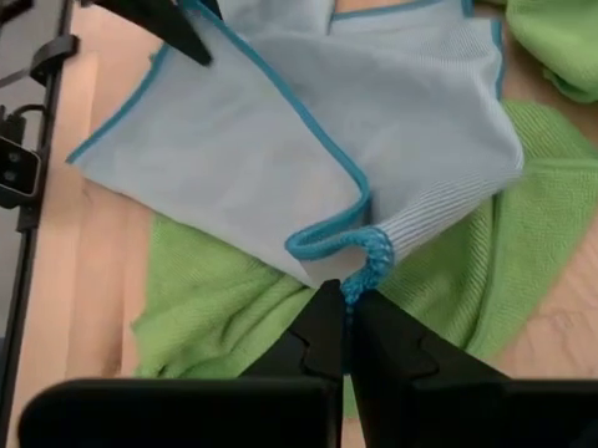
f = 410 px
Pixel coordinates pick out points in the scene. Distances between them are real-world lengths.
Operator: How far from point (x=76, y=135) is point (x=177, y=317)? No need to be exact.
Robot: 24cm
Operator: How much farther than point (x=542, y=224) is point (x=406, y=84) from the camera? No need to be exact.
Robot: 4cm
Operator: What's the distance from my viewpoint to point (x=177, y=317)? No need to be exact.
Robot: 21cm
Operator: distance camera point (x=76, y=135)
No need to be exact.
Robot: 36cm
